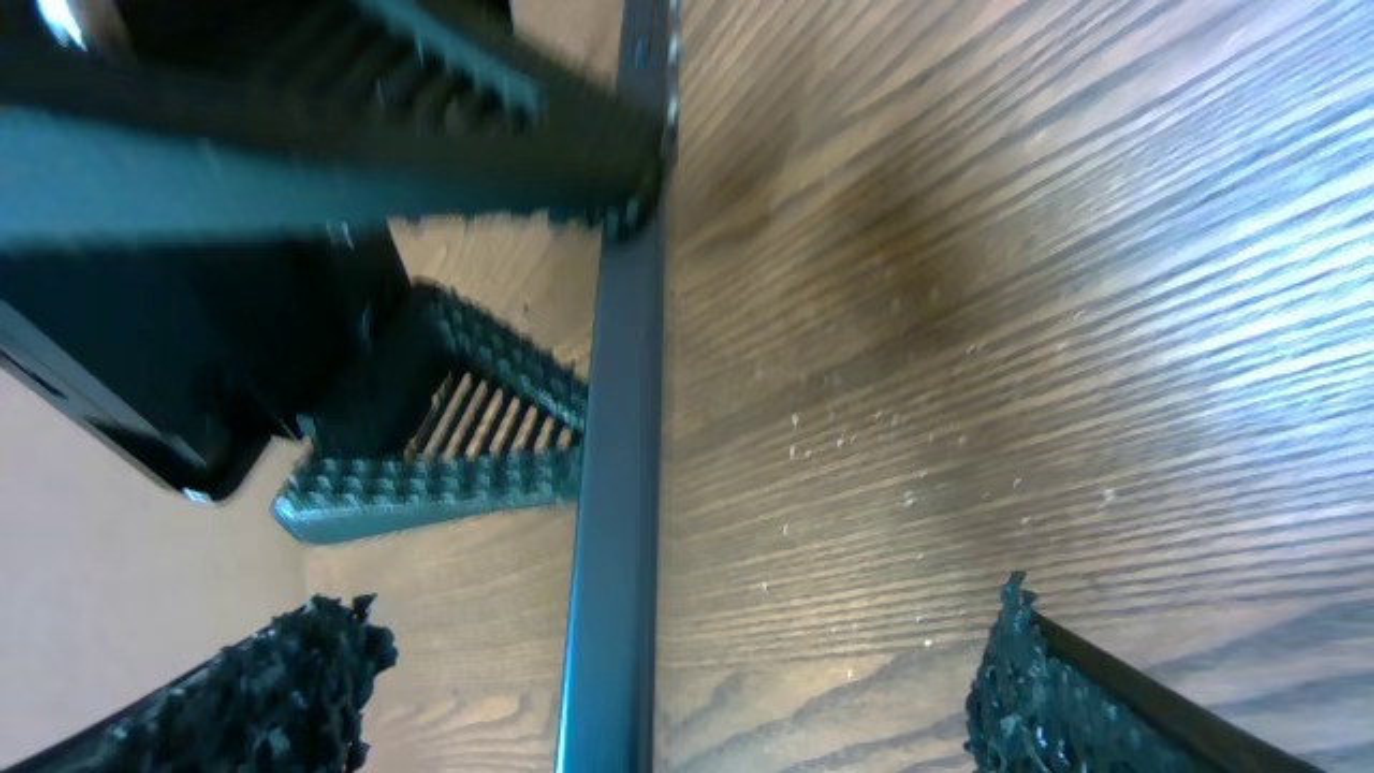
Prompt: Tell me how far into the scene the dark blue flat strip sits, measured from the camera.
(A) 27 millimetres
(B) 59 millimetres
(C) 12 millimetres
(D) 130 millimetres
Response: B

